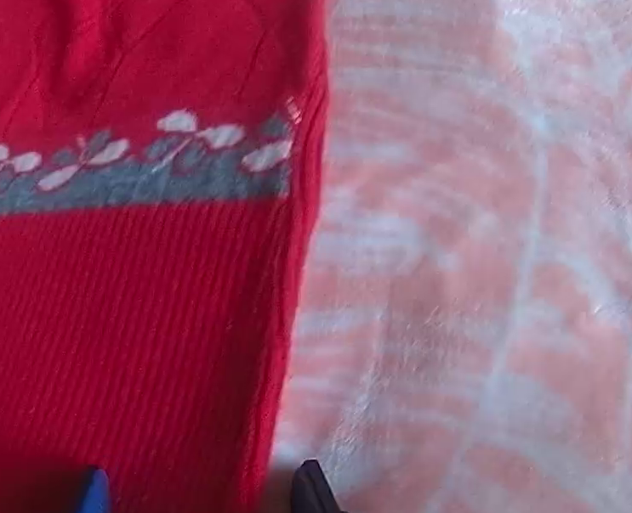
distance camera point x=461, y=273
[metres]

0.129m

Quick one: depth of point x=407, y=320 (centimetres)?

12.5cm

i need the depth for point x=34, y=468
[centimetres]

11.2cm

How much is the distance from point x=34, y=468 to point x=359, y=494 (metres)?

0.083m

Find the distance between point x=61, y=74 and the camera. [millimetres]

185mm

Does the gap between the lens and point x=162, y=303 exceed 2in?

yes

